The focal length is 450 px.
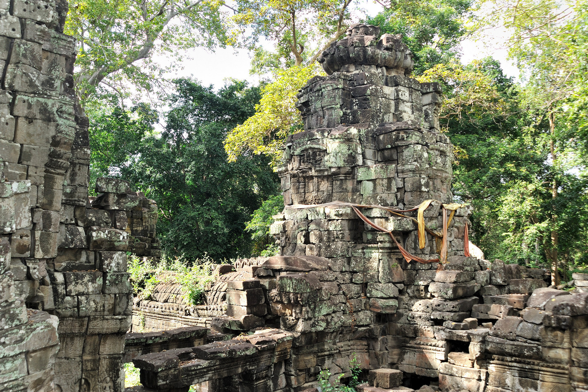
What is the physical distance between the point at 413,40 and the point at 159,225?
13.9m

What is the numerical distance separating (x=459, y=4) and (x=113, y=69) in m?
14.2

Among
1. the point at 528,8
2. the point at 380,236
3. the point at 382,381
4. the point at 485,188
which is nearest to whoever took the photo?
the point at 382,381

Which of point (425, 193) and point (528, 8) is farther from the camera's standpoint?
point (528, 8)

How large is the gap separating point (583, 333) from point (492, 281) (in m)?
2.49

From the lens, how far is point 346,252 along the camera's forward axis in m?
8.28

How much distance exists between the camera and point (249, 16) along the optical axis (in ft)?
59.7

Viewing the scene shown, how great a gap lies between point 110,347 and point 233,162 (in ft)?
47.7

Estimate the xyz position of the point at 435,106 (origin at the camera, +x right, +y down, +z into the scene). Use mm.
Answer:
(3128, -1977, 9922)

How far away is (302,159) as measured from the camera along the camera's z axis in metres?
9.14

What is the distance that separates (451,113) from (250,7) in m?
9.25

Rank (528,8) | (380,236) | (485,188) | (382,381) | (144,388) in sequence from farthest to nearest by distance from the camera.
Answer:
(485,188)
(528,8)
(380,236)
(382,381)
(144,388)

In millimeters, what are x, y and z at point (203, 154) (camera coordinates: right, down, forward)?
(-3866, -1766, 19172)

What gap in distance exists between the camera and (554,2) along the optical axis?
478 inches

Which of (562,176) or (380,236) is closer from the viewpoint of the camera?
(380,236)

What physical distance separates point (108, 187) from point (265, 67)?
1590cm

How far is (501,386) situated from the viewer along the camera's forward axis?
639cm

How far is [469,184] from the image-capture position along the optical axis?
15.2 metres

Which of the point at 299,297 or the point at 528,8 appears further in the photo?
the point at 528,8

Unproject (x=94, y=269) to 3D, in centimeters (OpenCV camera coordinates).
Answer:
(-244, 90, 549)

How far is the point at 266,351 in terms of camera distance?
6.61 m

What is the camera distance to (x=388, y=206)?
8492 mm

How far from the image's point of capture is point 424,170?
27.8 feet
